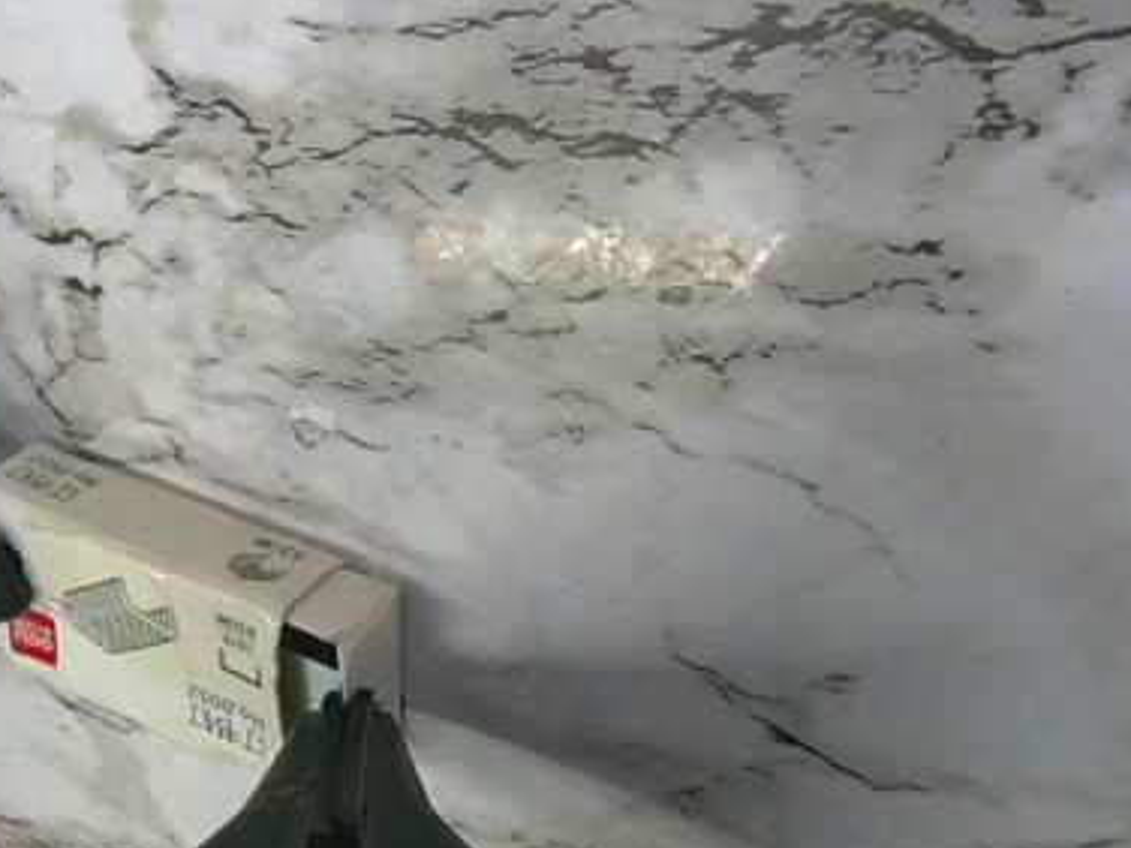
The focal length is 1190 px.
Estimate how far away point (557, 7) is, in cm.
10.1
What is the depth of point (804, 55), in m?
0.092
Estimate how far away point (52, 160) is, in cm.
14.4
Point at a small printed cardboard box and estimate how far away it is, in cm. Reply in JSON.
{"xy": [181, 617], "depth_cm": 15.2}
